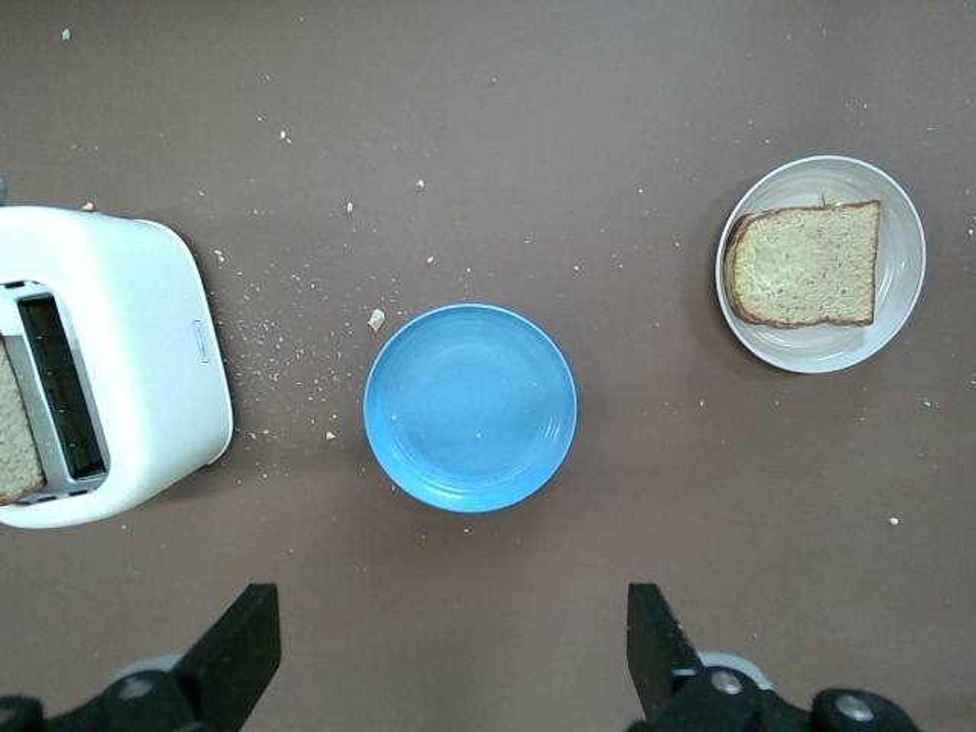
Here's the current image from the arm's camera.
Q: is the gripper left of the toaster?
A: No.
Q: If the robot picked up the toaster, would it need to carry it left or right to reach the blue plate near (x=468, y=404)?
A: right
